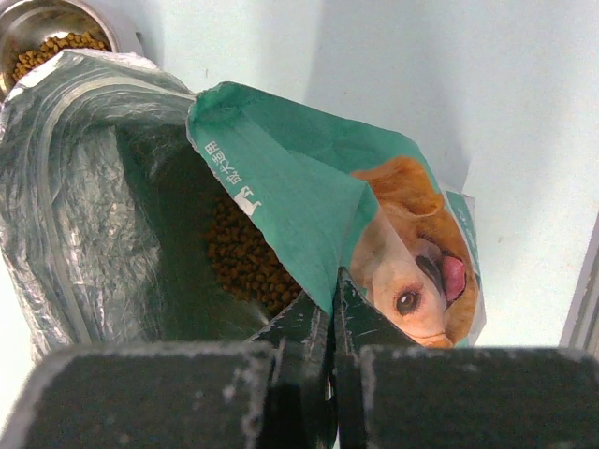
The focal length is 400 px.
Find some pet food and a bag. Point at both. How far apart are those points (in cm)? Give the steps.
Pet food: at (30, 55), depth: about 39.8 cm
Bag: at (107, 191), depth: about 15.7 cm
Offset in the image plane: about 26.5 cm
Depth offset = 39.8 - 15.7 = 24.1 cm
Distance = sqrt(offset in the image plane^2 + depth offset^2) = sqrt(26.5^2 + 24.1^2) = 35.8 cm
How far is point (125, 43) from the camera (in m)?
0.39
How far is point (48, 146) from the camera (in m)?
0.13
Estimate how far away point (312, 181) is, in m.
0.13
